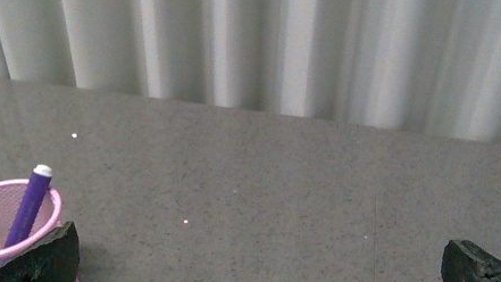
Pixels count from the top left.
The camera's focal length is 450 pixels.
gripper pushed 0.1 m where it points... still short of the purple pen? Answer in JSON.

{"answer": true}

Do I correct left or right to get aligned with the purple pen? Answer in JSON.

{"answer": "left"}

